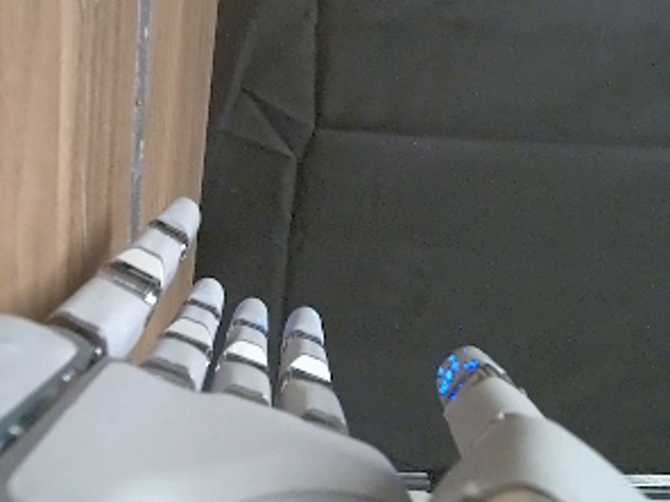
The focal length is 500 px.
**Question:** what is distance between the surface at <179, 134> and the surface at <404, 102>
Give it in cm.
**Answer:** 24.4 centimetres

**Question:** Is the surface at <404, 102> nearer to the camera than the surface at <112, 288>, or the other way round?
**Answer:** The surface at <112, 288>

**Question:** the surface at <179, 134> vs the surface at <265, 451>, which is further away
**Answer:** The surface at <179, 134>

